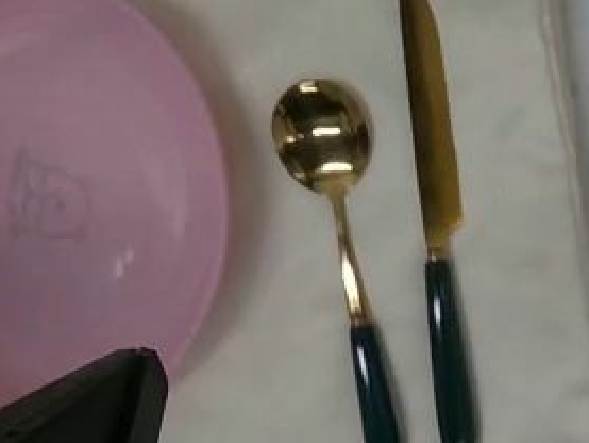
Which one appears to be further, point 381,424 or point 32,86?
point 32,86

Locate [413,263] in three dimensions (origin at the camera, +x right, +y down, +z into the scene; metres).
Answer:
(0.049, 0.017, 0.339)

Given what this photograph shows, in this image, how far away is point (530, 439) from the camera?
0.323 metres

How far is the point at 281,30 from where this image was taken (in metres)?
0.354

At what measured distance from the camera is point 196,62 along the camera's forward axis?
0.368 m

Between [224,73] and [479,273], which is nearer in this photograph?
[479,273]

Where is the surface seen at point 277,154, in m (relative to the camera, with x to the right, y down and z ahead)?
(-0.006, -0.027, 0.352)

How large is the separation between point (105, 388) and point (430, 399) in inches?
8.98

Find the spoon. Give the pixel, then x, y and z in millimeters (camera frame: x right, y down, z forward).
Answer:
(347, 273), at (23, 22, 349)

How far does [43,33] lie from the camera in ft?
1.296

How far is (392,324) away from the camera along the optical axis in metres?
0.345

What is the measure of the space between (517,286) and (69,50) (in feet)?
0.733

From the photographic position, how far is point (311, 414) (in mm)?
360

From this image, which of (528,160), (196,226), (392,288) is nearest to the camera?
(528,160)

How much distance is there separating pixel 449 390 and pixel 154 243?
0.146 m

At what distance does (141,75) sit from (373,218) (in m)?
0.120

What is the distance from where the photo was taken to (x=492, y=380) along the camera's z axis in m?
0.328

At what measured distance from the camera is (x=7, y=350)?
415 mm
